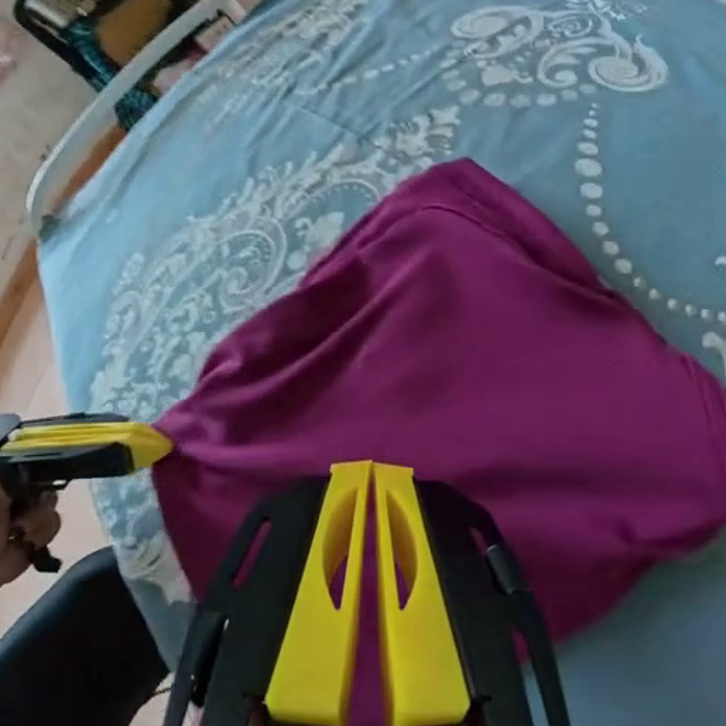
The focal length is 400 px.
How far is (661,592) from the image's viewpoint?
214mm

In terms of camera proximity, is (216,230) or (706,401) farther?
(216,230)

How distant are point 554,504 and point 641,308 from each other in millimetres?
203

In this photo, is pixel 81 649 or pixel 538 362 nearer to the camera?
pixel 538 362

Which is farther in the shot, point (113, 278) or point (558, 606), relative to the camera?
point (113, 278)

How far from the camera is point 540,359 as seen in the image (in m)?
0.295

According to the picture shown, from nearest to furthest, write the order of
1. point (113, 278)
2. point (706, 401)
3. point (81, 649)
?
1. point (706, 401)
2. point (81, 649)
3. point (113, 278)

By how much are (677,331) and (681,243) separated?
101 millimetres

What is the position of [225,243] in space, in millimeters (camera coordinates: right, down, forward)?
(-202, -186, 579)

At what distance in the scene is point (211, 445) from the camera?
1.264 feet

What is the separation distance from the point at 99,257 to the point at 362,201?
0.643 meters

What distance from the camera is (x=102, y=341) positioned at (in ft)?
2.144

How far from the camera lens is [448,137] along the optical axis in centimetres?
47.8

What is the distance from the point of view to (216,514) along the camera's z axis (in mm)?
357

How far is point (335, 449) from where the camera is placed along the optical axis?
34.4 cm

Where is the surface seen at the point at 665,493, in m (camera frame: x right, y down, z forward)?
(0.213, 0.076, 0.217)

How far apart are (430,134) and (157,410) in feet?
1.695

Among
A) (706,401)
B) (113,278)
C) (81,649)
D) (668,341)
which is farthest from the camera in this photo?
(113,278)

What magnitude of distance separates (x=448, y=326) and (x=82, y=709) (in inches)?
28.14

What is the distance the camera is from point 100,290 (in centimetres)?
72.3

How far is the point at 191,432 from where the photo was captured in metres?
0.397

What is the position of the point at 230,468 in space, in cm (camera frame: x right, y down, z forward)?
(-13.1, 9.8, 36.7)

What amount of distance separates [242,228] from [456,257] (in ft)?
1.189
